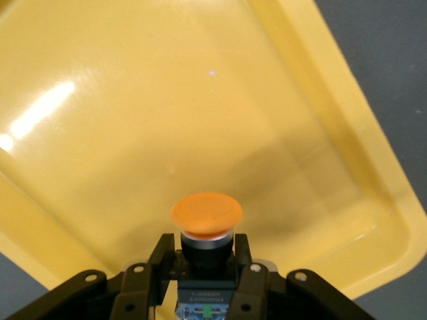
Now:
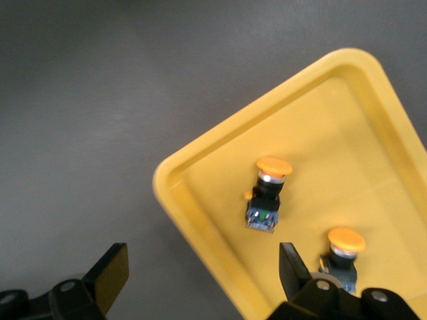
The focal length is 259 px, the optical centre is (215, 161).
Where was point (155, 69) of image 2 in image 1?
out of view
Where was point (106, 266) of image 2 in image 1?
on the gripper
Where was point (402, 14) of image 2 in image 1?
out of view
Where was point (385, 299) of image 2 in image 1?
on the gripper
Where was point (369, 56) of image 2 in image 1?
out of view
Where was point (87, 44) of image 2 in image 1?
out of view
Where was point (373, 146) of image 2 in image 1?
[242, 15]
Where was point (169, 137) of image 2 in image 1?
out of view
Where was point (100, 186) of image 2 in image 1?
out of view
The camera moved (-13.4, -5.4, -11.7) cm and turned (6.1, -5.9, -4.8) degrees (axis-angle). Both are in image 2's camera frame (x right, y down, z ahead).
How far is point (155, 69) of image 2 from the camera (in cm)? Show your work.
Same point in image 1: out of view, so can't triangulate
Depth ≈ 29.5 cm
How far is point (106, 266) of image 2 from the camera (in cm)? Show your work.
Same point in image 1: it moves with the camera, so can't triangulate
Depth ≈ 12.4 cm
